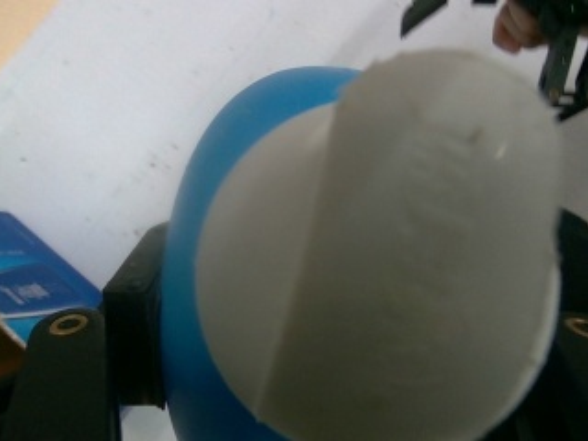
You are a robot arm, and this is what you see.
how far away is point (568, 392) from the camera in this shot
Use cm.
Approx. 6.5 cm.
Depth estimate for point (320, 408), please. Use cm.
Approx. 6.0 cm.
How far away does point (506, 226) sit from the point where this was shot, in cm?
Approx. 5.7 cm.
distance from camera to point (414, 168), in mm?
Approx. 54 mm.
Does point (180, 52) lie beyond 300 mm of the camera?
Yes.
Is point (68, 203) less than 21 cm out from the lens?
No.
